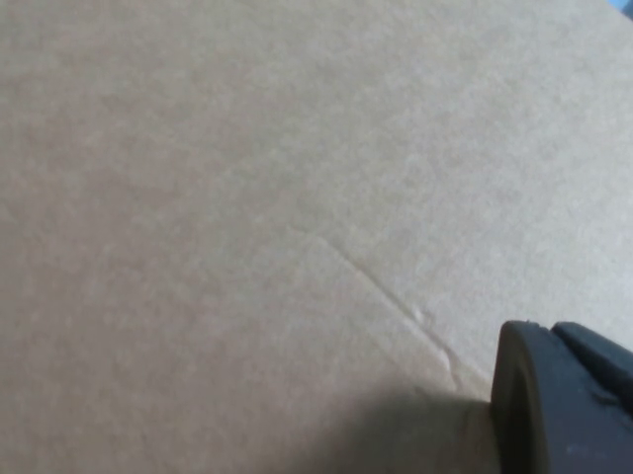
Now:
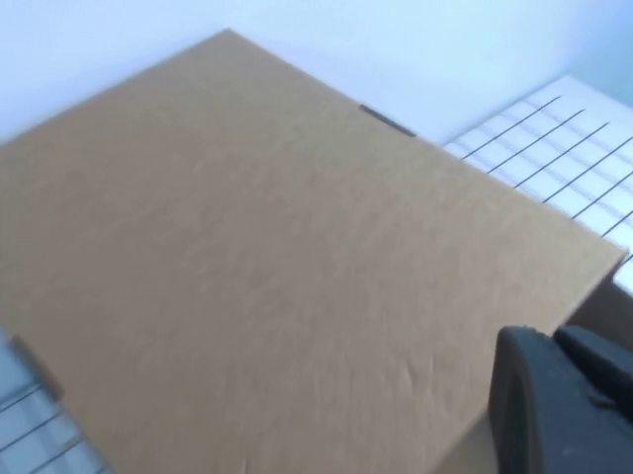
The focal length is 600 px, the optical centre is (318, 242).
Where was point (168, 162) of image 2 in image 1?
out of view
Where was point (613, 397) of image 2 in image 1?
on the gripper
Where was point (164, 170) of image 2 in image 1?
out of view
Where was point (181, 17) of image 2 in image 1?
out of view
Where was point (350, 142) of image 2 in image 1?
out of view
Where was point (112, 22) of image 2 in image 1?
out of view
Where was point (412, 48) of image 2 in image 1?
out of view
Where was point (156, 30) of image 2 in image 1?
out of view
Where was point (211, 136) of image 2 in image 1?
out of view
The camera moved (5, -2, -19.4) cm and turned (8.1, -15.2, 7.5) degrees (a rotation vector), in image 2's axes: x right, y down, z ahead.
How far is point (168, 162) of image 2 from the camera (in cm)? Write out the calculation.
In image 1: out of view, so can't triangulate
Estimated depth ~ 39.2 cm
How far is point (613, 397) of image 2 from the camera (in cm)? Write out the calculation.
In image 1: it moves with the camera, so can't triangulate
Estimated depth ~ 9.0 cm
